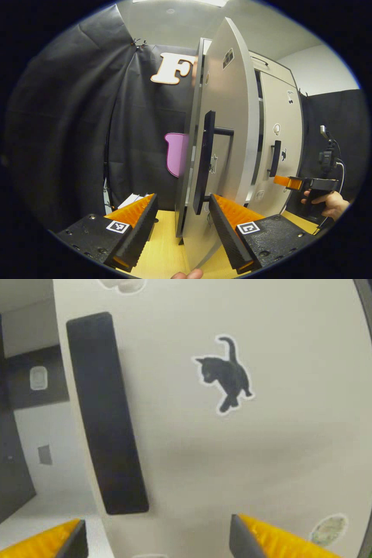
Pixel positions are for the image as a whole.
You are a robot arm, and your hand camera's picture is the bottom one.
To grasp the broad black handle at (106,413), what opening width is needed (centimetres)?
3.1
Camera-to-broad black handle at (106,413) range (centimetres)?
16.8
